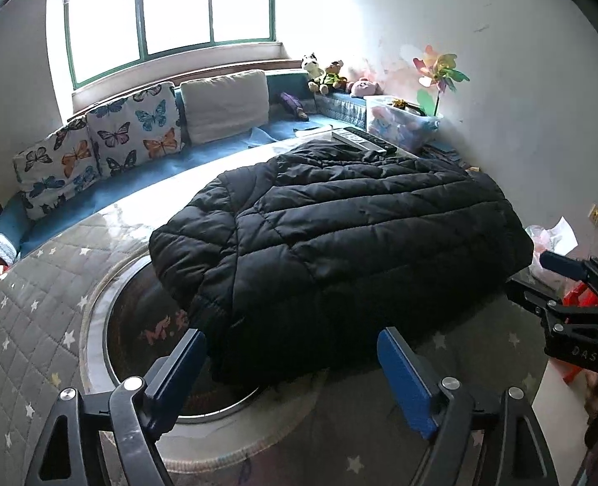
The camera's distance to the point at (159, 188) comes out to 23.0 inches.
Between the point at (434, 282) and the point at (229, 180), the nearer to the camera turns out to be the point at (434, 282).
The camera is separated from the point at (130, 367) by 10.0 inches.
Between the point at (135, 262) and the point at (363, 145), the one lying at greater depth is the point at (363, 145).
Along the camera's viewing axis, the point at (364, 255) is 9.7 inches out.
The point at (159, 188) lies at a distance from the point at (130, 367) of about 18.5 inches.
